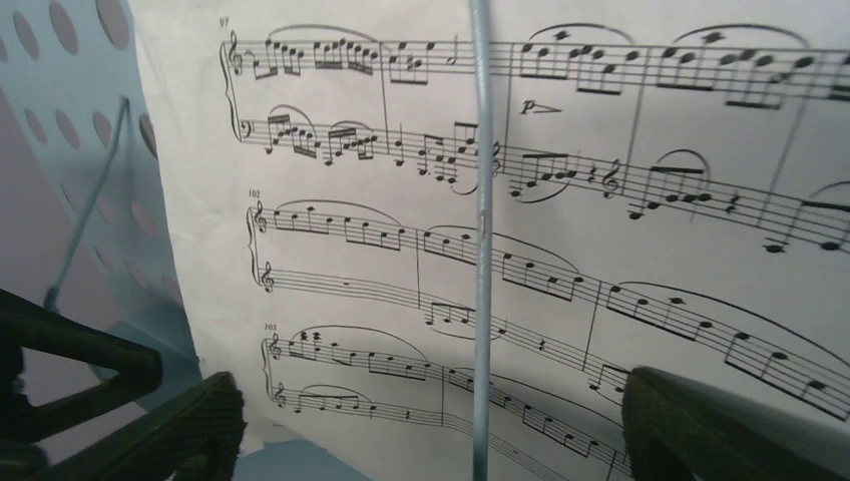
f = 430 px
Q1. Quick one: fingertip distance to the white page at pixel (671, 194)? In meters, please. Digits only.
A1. 0.062

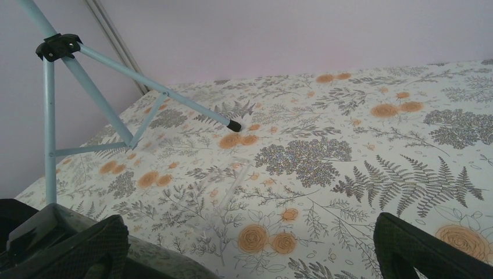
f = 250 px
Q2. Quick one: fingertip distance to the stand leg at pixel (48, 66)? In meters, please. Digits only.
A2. 0.439

